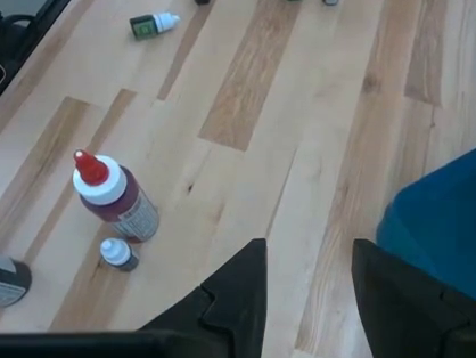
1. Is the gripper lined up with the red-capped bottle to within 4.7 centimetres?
No.
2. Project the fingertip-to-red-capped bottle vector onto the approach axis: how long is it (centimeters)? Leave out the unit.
11.2
